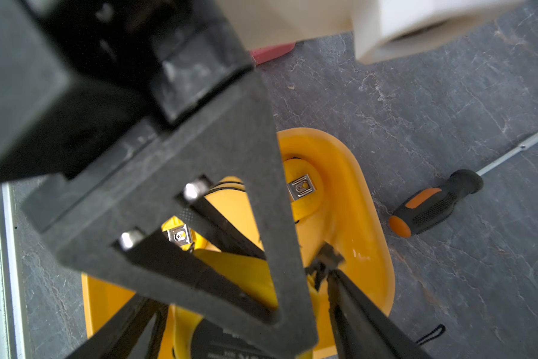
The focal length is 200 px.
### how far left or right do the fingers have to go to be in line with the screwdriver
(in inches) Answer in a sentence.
Relative to the jaws, the side-to-side position of the screwdriver is 6.9 inches right.

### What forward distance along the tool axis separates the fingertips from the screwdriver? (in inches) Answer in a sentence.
The forward offset of the screwdriver from the gripper's fingertips along the gripper's axis is 3.9 inches.

